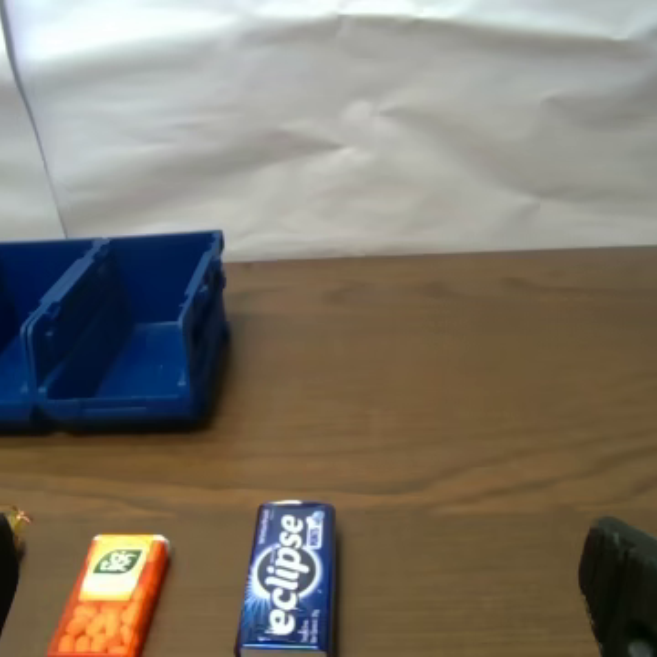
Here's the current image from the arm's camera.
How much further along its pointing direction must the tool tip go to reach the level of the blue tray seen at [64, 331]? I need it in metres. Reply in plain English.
0.269 m.

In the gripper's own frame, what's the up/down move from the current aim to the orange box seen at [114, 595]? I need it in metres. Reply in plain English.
The orange box seen at [114, 595] is 0.157 m down.

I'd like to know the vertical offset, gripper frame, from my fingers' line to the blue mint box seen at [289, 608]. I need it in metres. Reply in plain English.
0.145 m down.

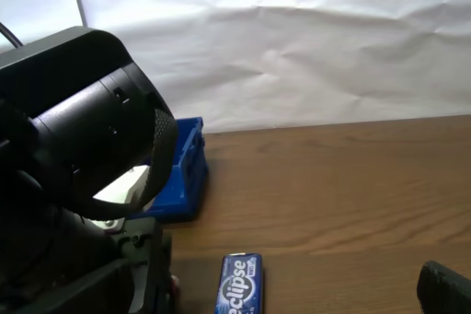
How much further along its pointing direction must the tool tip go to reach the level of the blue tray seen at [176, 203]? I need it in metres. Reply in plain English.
0.217 m.

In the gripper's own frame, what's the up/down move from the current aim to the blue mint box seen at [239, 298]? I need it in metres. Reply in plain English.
The blue mint box seen at [239, 298] is 0.144 m down.

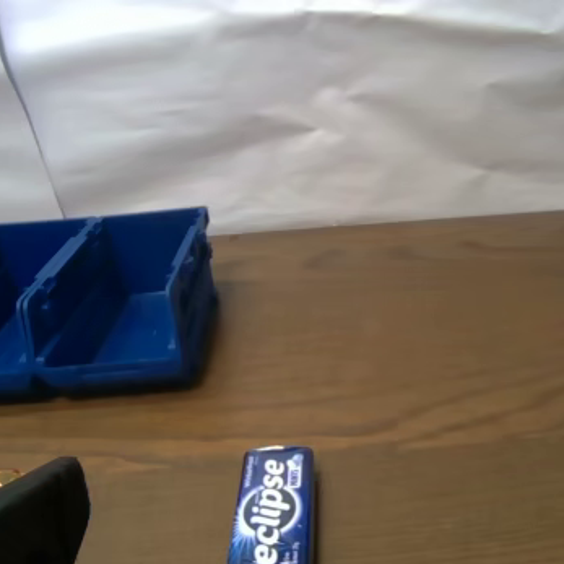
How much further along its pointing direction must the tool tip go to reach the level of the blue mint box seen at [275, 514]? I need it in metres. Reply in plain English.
0.105 m.

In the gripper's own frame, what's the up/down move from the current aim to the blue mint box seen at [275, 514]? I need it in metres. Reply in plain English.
The blue mint box seen at [275, 514] is 0.143 m down.

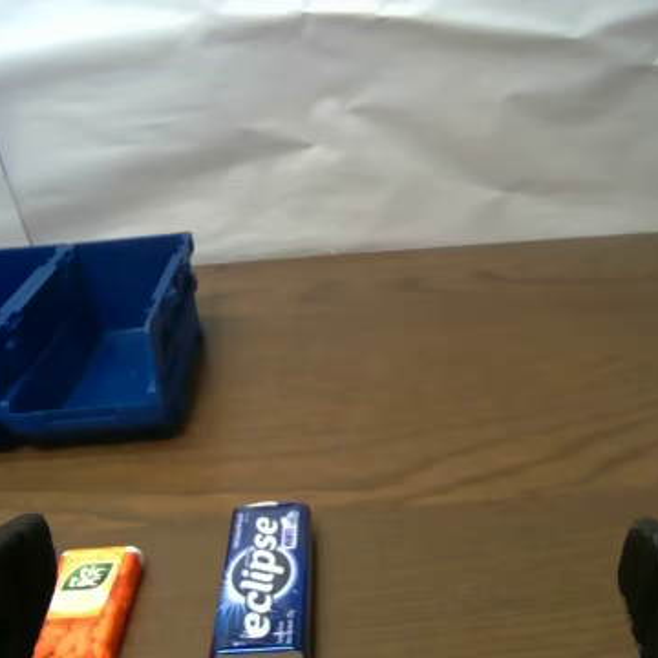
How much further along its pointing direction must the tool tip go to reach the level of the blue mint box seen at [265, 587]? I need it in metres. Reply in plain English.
0.100 m.

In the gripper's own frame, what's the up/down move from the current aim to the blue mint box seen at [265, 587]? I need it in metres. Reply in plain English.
The blue mint box seen at [265, 587] is 0.143 m down.

